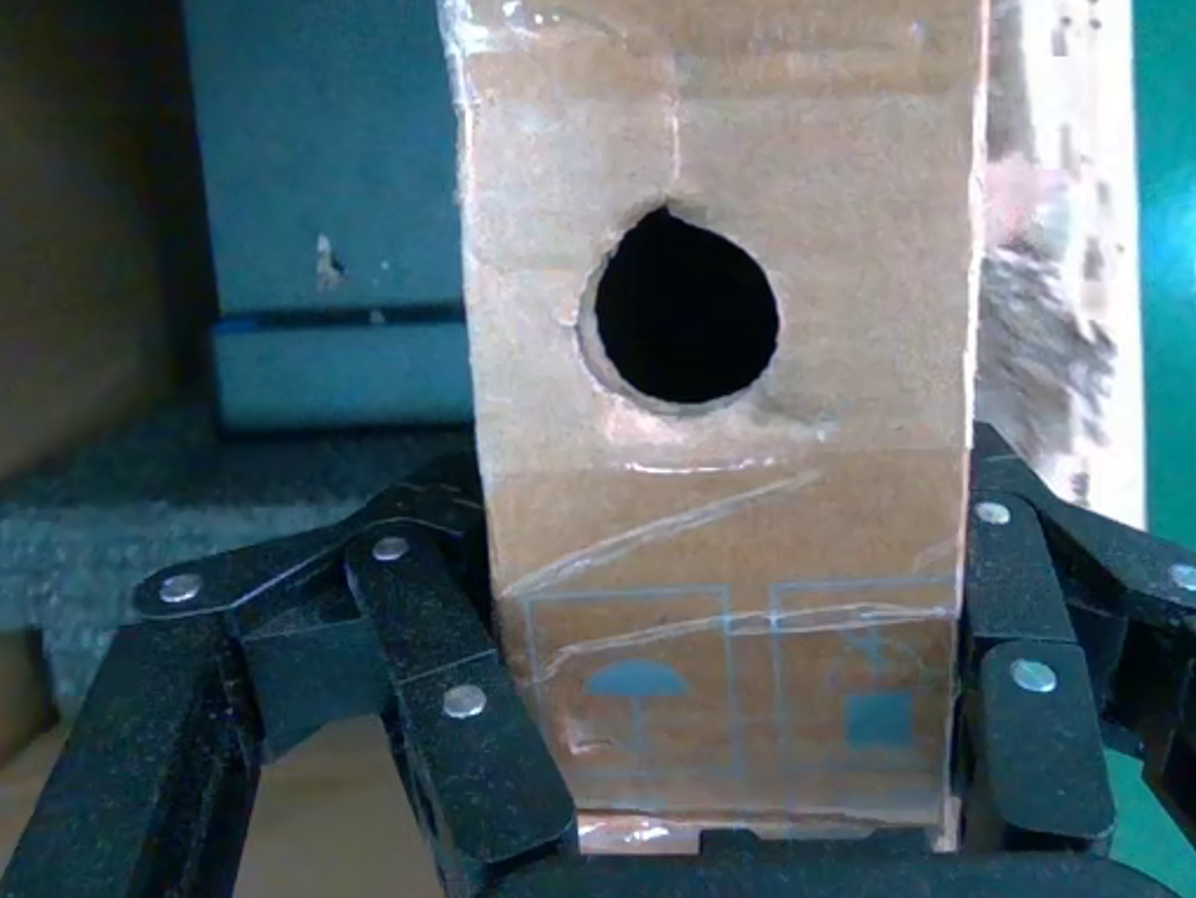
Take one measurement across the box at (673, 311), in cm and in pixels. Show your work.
Real span ≈ 4.7 cm
Edge pixels: (468, 311), (973, 311)
Apparent span = 973 - 468 = 505 px
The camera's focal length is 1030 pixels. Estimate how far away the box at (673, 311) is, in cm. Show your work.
Distance = focal length × real span / apparent span = 1030 × 4.7 / 505 = 9.6 cm
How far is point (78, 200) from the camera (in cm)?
36.9
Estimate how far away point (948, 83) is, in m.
0.090
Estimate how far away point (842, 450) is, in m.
0.100
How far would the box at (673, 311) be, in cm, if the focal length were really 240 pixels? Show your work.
Distance = focal length × real span / apparent span = 240 × 4.7 / 505 = 2.2 cm
